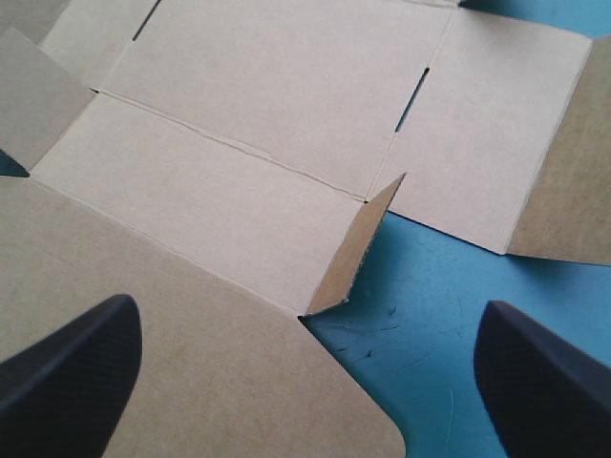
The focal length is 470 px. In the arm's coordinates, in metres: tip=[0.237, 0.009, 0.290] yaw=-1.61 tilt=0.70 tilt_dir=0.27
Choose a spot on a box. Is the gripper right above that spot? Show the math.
Box: at (248, 114)
Spot straight below the gripper: (381, 345)
Error right in the picture ≈ -0.107 m
Error up in the picture ≈ 0.188 m
Picture right, in the arm's axes = (cos(yaw), sin(yaw)) = (cos(-1.61), sin(-1.61)) = (-0.039, -0.999)
Picture up, in the arm's axes = (-sin(yaw), cos(yaw)) = (0.999, -0.039)
Move = error right * picture right + error up * picture up = -0.107 * (-0.039, -0.999) + 0.188 * (0.999, -0.039) = (0.192, 0.100) m
Goal = tip + move = (0.237, 0.009) + (0.192, 0.100) = (0.429, 0.109) m
Distance to move = sqrt(0.192^2 + 0.100^2) = 0.216 m
Lined up (within 0.02 m)? 0.216 >= 0.02, so no
